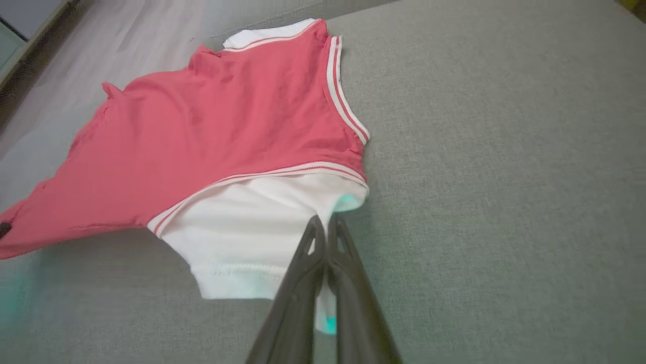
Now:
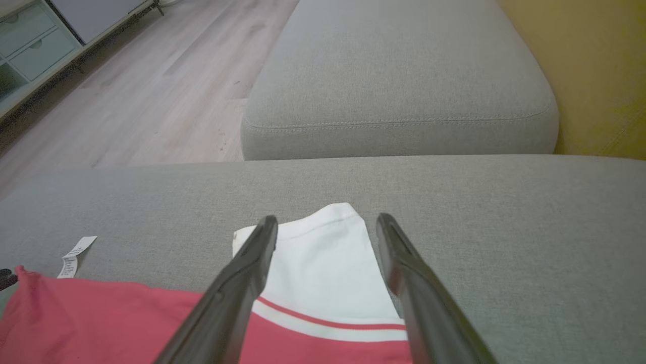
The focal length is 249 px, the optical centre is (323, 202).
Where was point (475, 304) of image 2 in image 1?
[381, 64]
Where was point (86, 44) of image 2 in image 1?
[28, 40]
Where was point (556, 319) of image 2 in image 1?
[435, 57]
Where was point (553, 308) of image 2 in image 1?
[433, 53]
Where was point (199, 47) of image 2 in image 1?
[145, 17]
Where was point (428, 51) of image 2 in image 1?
out of view
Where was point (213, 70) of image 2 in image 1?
[164, 34]
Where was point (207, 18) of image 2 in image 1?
out of view
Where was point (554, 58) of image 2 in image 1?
out of view
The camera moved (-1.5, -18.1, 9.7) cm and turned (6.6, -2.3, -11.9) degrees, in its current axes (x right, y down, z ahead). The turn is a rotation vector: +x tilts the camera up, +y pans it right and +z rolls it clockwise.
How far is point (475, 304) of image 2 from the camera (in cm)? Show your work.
In image 1: (381, 64)
Lens distortion: small
With the camera's turn undone = (381, 64) rotated by (-6.6, 2.3, 11.9) degrees = (412, 113)
Shift in y = 113 - 304 = -191 px
Pixels from centre = 113 - 202 = -89 px
Depth = (focal length * move down - pixels from centre * move ahead) / shift = (249 * (-18.1) - (-89) * 9.7) / (-191) = (-4506.9 - (-863.3)) / (-191) = -3643.6 / (-191) = 19.1 cm
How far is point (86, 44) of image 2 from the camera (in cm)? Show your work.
In image 1: (28, 40)
Lens distortion: too large to triangulate
Estimated depth ≈ 162.9 cm
